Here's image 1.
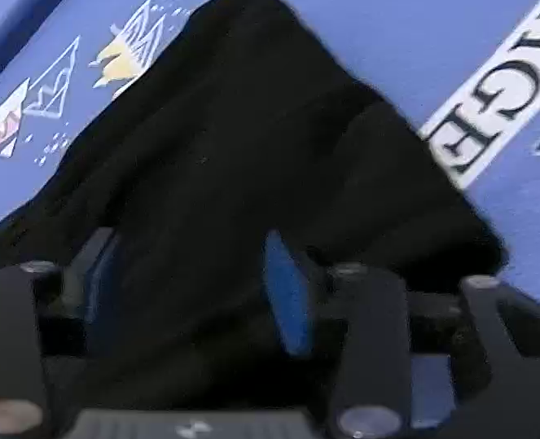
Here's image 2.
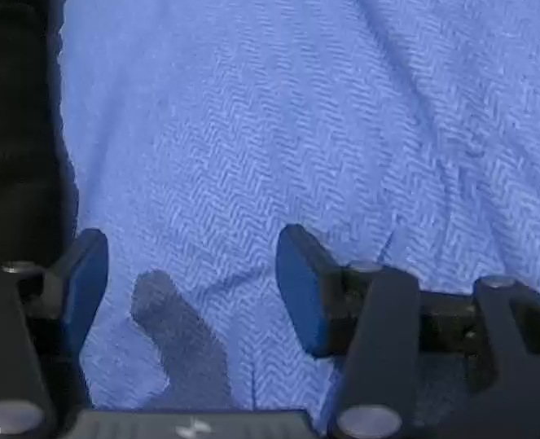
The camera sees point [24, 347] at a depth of 7.2 centimeters.
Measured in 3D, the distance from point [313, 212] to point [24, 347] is 10.3 centimeters.
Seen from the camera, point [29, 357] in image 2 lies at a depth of 7.0 centimeters.
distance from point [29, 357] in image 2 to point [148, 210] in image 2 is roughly 12.3 centimeters
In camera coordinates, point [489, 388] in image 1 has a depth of 7.0 centimeters.
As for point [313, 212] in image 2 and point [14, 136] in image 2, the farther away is point [14, 136] in image 2.
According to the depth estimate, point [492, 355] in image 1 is 7.7 centimeters from the camera.
